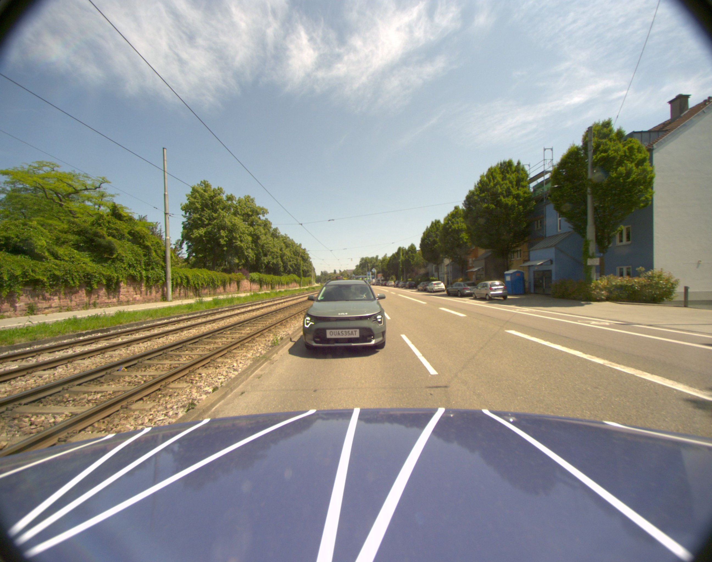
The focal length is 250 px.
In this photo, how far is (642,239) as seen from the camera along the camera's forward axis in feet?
51.6

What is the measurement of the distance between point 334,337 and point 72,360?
6.69m

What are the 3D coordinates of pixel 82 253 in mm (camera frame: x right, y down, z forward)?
(-15783, -1732, 14360)

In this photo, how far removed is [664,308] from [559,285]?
4.75m

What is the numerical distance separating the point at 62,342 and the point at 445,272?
43730 mm

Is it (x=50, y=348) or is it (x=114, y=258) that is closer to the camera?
(x=50, y=348)

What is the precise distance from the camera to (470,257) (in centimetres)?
4087

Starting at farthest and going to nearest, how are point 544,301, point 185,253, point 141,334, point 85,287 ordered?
1. point 185,253
2. point 544,301
3. point 85,287
4. point 141,334

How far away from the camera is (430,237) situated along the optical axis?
4653 centimetres

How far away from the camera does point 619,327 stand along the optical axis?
8.57 m

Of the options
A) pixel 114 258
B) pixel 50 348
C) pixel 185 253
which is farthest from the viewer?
pixel 185 253

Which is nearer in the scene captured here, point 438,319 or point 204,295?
point 438,319

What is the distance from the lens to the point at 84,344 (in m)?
6.95

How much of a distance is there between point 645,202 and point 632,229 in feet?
11.0

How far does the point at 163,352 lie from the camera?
21.6 feet

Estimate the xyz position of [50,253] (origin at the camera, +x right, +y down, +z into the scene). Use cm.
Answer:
(-1502, -149, 1226)

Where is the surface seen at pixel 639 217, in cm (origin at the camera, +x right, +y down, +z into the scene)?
(1796, -424, 1594)

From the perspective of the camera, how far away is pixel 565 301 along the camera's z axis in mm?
16617

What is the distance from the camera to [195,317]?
12.7 m

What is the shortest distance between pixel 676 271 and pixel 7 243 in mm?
34958

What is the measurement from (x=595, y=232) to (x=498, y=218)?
8.85 meters

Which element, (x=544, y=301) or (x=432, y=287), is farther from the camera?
(x=432, y=287)

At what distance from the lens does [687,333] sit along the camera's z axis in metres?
7.59
